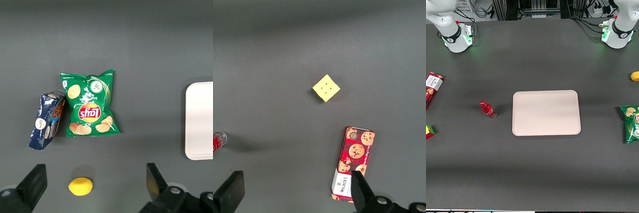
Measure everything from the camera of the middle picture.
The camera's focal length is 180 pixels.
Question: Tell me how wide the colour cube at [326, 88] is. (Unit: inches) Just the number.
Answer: 2.2

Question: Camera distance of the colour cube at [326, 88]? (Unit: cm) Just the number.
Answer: 51.2

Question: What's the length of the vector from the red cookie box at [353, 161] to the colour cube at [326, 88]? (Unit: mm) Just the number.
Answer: 242

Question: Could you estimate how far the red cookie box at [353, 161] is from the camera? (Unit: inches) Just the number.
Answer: 22.1

